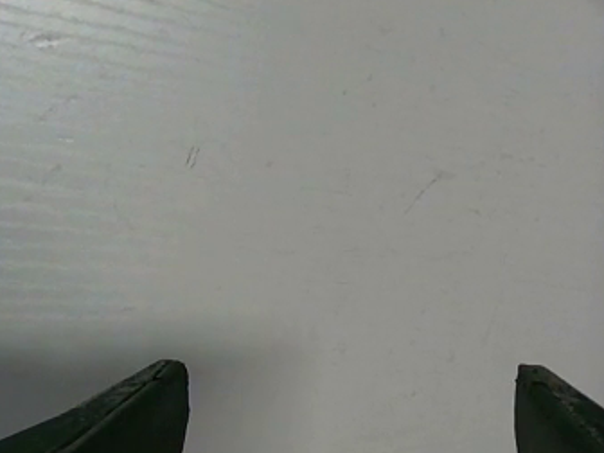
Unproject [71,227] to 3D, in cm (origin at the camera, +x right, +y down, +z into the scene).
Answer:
(-6.3, 0.1, 20.3)

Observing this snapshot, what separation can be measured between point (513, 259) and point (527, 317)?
3.2 centimetres

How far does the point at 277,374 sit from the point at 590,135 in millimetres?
182

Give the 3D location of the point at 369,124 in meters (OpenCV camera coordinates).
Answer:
(0.024, -0.035, 0.250)

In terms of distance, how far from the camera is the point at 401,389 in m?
0.281

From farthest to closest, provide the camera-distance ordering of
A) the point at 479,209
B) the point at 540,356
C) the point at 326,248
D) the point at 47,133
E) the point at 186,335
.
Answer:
the point at 540,356
the point at 479,209
the point at 326,248
the point at 186,335
the point at 47,133

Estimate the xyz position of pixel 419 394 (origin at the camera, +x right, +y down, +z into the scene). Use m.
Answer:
(0.049, 0.070, 0.287)

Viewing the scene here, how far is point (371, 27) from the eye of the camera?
0.243 metres

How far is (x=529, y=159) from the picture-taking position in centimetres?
29.7

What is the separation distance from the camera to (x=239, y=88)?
22.2 cm

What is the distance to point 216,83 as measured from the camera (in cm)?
21.8

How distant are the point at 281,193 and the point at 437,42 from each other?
8.2 centimetres

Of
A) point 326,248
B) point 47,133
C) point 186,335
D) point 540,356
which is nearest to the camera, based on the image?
point 47,133

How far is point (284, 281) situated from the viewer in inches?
9.55

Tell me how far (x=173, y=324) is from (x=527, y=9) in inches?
7.20

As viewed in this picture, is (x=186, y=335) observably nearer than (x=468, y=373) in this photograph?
Yes

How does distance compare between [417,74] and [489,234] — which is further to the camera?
[489,234]

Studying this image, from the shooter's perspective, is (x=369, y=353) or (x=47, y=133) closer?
(x=47, y=133)

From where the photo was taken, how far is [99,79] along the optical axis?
200 mm

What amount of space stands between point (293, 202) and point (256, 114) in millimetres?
32

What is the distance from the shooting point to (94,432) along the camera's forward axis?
0.103m

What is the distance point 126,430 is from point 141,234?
105mm

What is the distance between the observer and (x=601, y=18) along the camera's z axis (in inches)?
12.02
